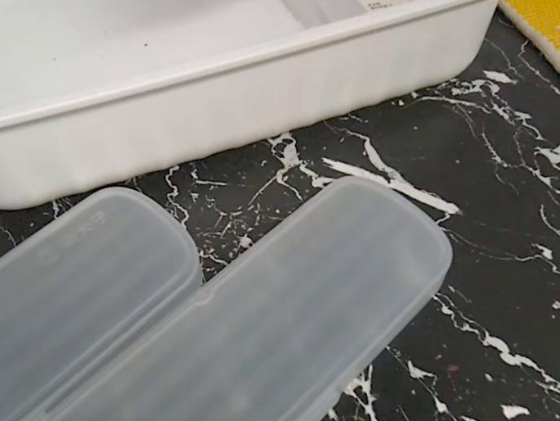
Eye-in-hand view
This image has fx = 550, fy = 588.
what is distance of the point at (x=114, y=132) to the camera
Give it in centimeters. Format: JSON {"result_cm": 26.5}
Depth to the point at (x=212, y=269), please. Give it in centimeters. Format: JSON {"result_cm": 27.6}
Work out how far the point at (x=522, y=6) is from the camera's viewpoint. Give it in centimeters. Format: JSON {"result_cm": 40.0}
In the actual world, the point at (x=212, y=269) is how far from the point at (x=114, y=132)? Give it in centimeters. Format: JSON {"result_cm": 7.6}
